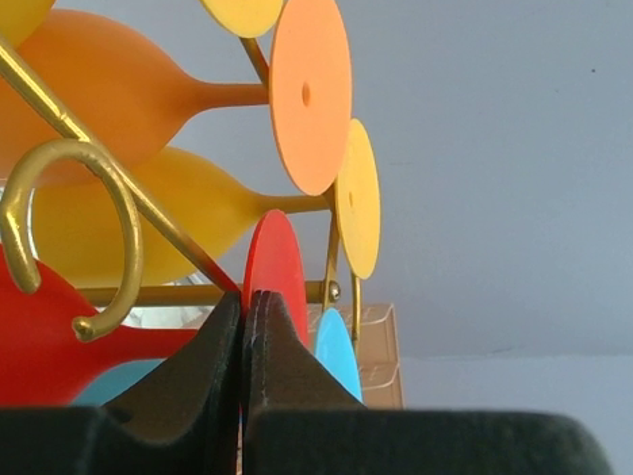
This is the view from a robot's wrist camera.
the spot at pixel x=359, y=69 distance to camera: 51 cm
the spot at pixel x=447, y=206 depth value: 66 cm
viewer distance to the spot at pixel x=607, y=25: 45 cm
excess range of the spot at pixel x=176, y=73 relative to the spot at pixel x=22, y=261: 14 cm
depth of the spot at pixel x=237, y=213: 29 cm
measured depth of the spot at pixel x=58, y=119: 10 cm
